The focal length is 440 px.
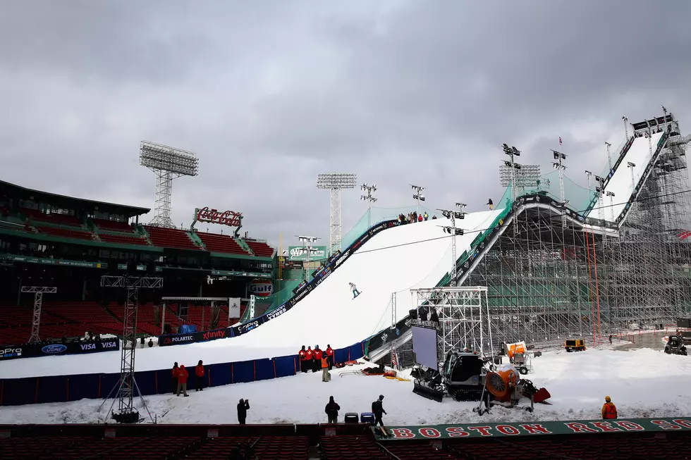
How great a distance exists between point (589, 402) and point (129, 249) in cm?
4229

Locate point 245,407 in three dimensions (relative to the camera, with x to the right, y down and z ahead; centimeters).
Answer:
(-299, 533, 1330)

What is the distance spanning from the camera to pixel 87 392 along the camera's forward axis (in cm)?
1570

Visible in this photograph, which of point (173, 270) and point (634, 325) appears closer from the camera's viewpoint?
point (634, 325)

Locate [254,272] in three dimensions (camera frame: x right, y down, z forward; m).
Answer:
(-11.05, 5.16, 54.09)

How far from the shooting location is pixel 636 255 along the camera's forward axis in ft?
134

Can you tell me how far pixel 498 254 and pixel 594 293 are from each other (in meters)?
12.3

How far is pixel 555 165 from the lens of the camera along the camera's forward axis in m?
35.4

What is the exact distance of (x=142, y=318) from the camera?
3981 cm

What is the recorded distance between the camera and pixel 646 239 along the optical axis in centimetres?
4262

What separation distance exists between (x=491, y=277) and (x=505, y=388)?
1686 centimetres

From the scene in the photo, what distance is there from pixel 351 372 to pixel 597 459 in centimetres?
1487

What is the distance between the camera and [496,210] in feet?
125

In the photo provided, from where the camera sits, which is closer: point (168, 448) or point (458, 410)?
point (168, 448)

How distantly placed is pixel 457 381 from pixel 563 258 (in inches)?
1041

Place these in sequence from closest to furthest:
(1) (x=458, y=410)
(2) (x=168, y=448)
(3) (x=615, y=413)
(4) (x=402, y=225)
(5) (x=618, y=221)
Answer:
(2) (x=168, y=448) → (3) (x=615, y=413) → (1) (x=458, y=410) → (5) (x=618, y=221) → (4) (x=402, y=225)

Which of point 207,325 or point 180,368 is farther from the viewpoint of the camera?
point 207,325

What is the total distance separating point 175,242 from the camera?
49062mm

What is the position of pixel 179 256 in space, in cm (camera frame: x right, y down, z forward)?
(-1849, 291, 4941)

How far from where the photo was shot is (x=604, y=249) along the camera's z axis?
122ft

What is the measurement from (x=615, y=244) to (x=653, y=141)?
51.6 ft

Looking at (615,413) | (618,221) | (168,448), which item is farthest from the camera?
(618,221)

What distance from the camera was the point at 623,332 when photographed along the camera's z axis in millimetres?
38594
